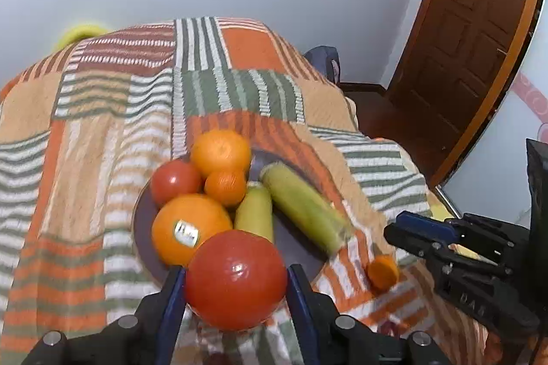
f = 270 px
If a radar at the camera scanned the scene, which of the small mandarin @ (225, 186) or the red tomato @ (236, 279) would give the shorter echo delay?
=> The red tomato.
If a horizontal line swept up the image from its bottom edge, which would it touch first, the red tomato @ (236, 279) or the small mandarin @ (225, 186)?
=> The red tomato.
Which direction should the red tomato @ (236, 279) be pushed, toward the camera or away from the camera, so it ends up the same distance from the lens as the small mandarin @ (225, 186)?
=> Away from the camera.
